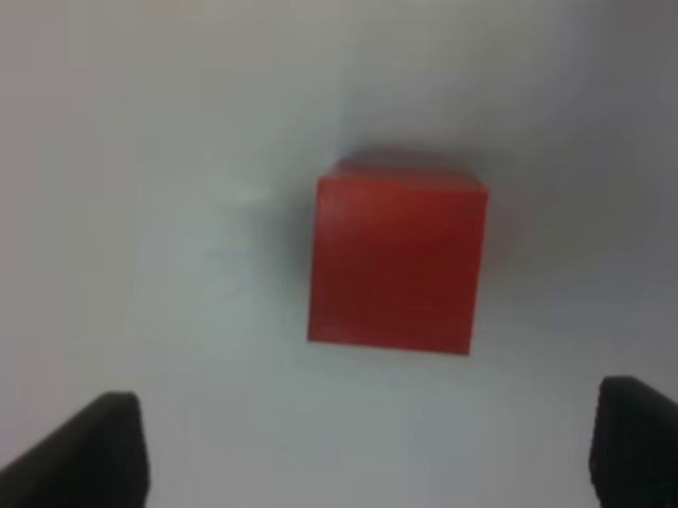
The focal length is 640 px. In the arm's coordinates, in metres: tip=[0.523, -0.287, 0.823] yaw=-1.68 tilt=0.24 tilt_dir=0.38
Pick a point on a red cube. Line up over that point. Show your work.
Red cube: at (393, 266)
Spot straight below the gripper: (372, 355)
Error right in the picture ~ 0.005 m
Error up in the picture ~ 0.022 m
Picture right, in the arm's axes = (cos(yaw), sin(yaw)) = (cos(-1.68), sin(-1.68)) = (-0.109, -0.994)
Picture up, in the arm's axes = (-sin(yaw), cos(yaw)) = (0.994, -0.109)
Move = error right * picture right + error up * picture up = 0.005 * (-0.109, -0.994) + 0.022 * (0.994, -0.109) = (0.021, -0.007) m
Goal = tip + move = (0.523, -0.287) + (0.021, -0.007) = (0.544, -0.294) m
Distance to move = sqrt(0.021**2 + (-0.007)**2) = 0.022 m
Lined up before moving (within 0.02 m)? 0.022 >= 0.02, so no
